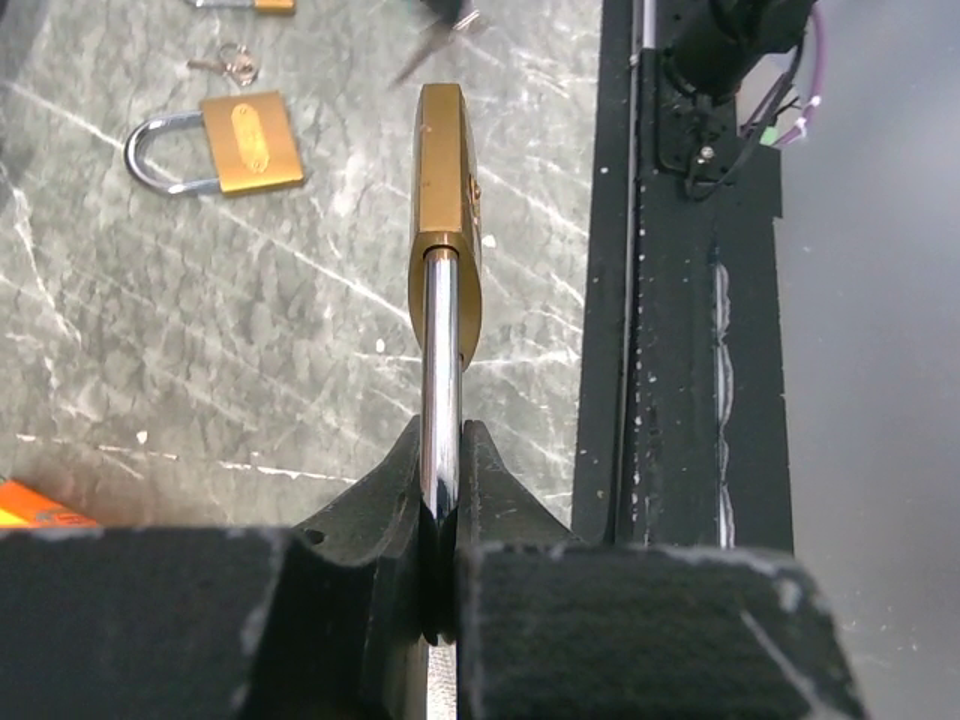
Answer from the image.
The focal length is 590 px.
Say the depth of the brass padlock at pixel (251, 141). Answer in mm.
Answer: 367 mm.
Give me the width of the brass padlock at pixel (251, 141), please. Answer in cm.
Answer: 5.6 cm.
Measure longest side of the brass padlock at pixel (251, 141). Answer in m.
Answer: 0.101 m.
